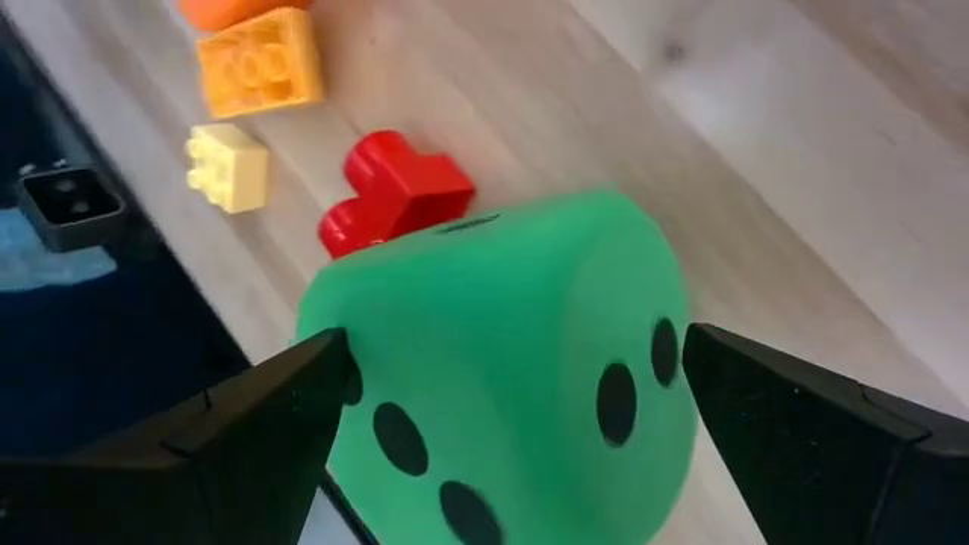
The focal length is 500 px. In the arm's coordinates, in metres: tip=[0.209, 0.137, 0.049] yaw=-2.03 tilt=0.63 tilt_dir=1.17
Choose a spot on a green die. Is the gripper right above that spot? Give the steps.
Green die: pixel (507, 356)
Going straight down, the gripper lands at: (528, 354)
Offset right in the image ≈ 0.007 m (measured parallel to the ground, though from here the point appears left of the landing spot)
Offset up in the image ≈ 0.012 m
Image right, in the arm's axes = (cos(yaw), sin(yaw)) = (cos(-2.03), sin(-2.03)) = (-0.443, -0.896)
Image up, in the arm's axes = (-sin(yaw), cos(yaw)) = (0.896, -0.443)
Move = offset right × image right + offset up × image up = 0.007 × (-0.443, -0.896) + 0.012 × (0.896, -0.443) = (0.008, -0.012) m
Goal = tip + move = (0.209, 0.137) + (0.008, -0.012) = (0.217, 0.125) m
Distance to move = √(0.008² + (-0.012)²) = 0.014 m
Lined up (within 0.02 m)? 0.014 < 0.02, so yes
